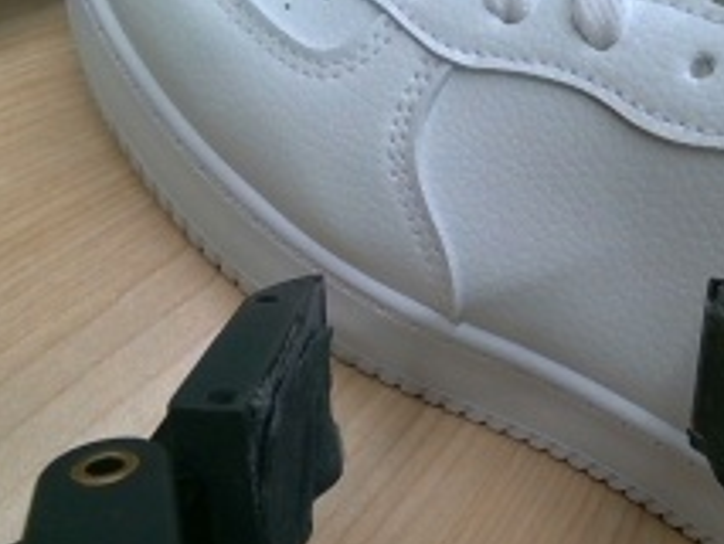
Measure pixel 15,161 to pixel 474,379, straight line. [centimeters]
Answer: Approximately 11.3 cm.
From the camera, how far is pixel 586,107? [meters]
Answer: Around 0.118 m.
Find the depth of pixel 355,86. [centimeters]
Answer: It's about 13.3 cm away.
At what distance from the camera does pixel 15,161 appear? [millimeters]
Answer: Roughly 176 mm.
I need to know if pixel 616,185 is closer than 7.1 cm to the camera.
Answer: no
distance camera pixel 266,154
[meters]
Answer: It's roughly 0.142 m from the lens.
